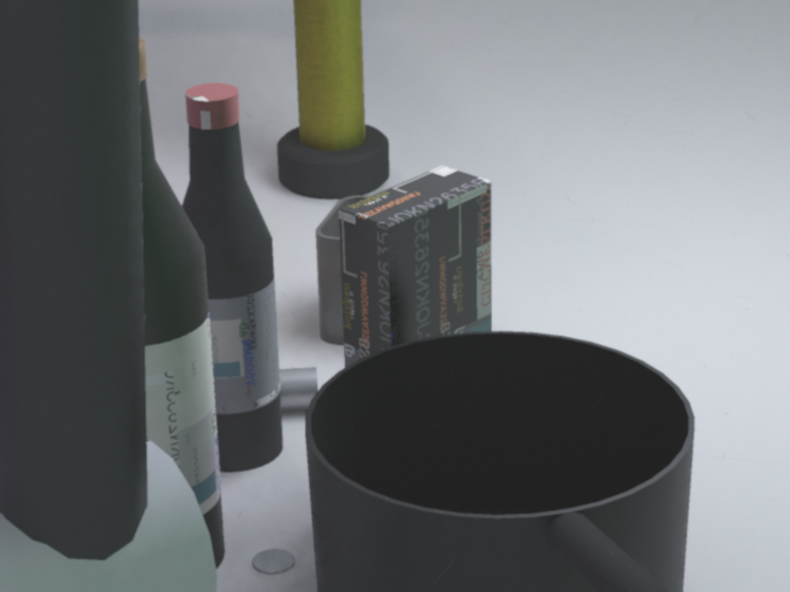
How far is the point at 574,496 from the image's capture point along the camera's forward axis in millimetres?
1223

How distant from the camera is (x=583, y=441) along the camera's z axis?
1.206 meters

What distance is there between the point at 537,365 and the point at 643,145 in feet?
1.954

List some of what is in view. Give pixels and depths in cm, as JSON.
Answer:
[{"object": "bottle", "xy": [234, 282], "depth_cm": 124.0}]

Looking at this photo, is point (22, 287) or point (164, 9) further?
point (164, 9)

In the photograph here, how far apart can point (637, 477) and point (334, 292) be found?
12.39 inches

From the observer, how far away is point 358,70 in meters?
1.656

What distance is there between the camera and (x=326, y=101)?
165.2 cm

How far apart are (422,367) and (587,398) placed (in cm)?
9.3

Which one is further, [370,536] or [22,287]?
[370,536]

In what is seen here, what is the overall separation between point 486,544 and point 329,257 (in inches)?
16.79

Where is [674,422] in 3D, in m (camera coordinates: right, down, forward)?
(0.147, 0.067, 1.135)

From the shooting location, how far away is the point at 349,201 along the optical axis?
147.2 cm

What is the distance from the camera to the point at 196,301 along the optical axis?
3.685 feet

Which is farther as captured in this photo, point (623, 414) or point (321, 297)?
point (321, 297)

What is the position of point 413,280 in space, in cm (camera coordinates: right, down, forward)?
(1.0, -0.8, 118.7)

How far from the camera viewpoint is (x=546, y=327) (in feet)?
4.792

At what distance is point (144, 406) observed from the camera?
94.5 cm
